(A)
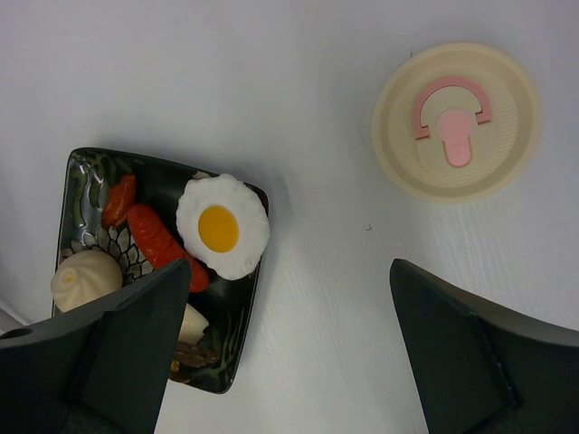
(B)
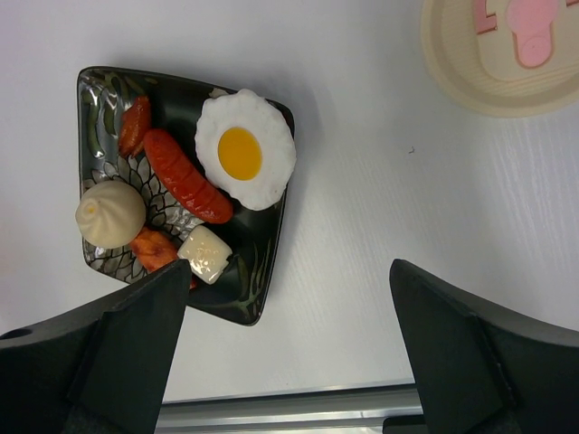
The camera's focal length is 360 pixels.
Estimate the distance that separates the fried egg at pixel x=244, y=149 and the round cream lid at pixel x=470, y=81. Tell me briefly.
Looks like 15.5 cm.

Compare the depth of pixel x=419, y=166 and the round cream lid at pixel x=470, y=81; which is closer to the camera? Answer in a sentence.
I'd say the round cream lid at pixel x=470, y=81.

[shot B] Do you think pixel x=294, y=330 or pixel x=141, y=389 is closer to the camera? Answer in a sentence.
Pixel x=141, y=389 is in front.

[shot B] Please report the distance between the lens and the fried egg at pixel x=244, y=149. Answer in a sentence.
The camera is 25.8 cm from the fried egg at pixel x=244, y=149.

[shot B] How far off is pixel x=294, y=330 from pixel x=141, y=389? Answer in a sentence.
They're about 23.3 cm apart.

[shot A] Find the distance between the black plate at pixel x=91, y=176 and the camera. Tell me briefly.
Depth: 31.4 cm.

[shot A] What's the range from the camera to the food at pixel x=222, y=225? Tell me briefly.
Around 28.9 cm.

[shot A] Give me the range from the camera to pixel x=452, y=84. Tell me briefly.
About 25.3 cm from the camera.

